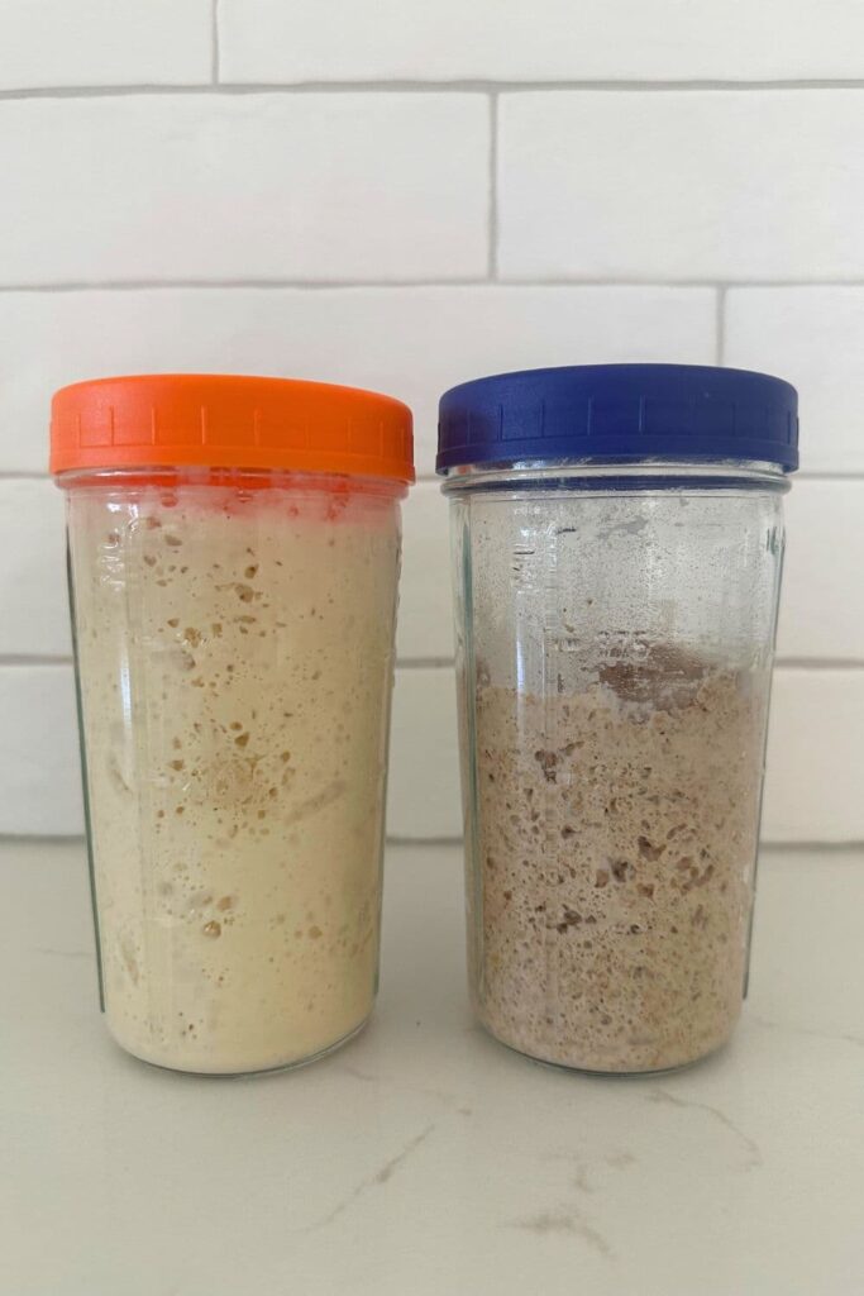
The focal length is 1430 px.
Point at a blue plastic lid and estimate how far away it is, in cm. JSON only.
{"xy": [621, 417], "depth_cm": 34.5}
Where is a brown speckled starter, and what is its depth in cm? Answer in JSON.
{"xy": [616, 866], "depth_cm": 36.7}
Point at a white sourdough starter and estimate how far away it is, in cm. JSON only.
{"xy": [235, 761], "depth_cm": 36.1}
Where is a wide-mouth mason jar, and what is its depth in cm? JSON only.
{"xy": [614, 696], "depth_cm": 36.3}
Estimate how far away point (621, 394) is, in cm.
34.5
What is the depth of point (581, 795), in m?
0.367
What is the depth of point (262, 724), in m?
0.361
